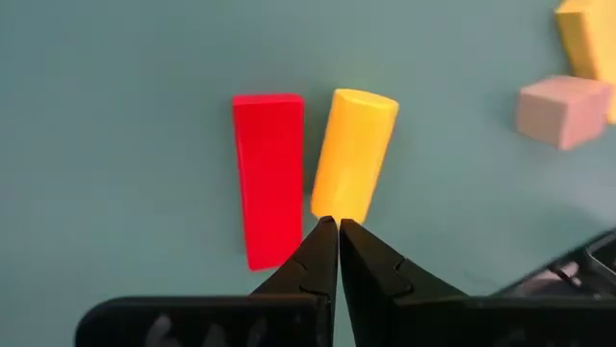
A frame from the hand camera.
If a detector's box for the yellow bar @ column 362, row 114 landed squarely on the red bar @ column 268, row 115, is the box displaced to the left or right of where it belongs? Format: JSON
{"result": "left"}

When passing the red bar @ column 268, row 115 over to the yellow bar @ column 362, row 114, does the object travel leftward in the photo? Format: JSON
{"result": "no"}

